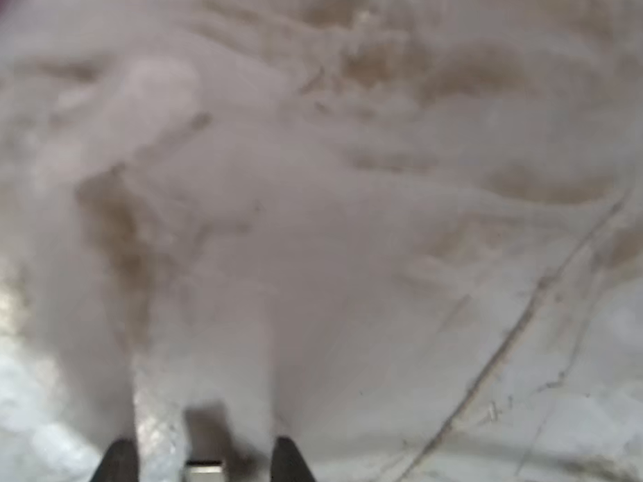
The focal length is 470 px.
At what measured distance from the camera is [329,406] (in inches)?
4.11

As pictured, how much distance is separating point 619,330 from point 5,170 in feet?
0.42

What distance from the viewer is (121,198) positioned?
0.234 feet

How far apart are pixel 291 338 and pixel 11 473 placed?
6.1 centimetres

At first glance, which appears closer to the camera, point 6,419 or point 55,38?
point 55,38

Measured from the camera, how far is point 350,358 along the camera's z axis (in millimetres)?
101

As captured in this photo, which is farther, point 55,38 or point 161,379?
point 161,379

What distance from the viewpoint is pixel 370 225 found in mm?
90

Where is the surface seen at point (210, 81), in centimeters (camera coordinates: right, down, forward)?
(-1.7, -2.3, 6.9)

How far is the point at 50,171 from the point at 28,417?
0.153 ft

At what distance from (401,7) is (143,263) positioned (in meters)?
0.06

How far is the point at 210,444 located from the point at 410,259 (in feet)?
0.18

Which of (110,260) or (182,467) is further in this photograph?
(182,467)

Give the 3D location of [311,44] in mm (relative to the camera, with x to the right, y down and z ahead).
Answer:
(-2, -29, 73)

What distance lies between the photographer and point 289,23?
0.07m

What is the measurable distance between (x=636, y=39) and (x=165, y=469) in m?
0.12

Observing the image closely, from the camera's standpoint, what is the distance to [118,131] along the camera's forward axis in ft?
0.22

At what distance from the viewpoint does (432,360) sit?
4.26 inches

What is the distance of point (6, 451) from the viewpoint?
0.270ft

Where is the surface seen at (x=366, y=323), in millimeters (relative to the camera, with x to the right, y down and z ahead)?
(7, 15, 99)

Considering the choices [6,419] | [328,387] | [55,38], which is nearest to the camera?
[55,38]

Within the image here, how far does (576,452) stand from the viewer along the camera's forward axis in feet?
0.45

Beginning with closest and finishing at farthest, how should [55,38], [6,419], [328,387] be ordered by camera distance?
[55,38] → [6,419] → [328,387]
